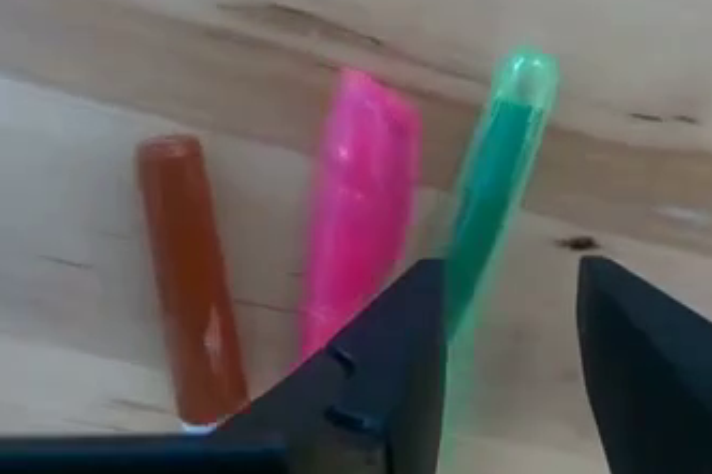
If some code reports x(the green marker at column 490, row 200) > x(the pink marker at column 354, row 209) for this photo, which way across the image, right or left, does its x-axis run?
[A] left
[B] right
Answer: [B]
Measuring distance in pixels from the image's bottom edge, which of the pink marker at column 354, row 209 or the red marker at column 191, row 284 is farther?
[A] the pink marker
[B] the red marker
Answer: [A]
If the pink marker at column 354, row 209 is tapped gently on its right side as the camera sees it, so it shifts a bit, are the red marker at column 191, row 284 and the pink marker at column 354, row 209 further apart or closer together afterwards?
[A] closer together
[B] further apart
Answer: [A]
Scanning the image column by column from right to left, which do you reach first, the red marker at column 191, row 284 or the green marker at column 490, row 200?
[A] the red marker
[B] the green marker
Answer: [B]
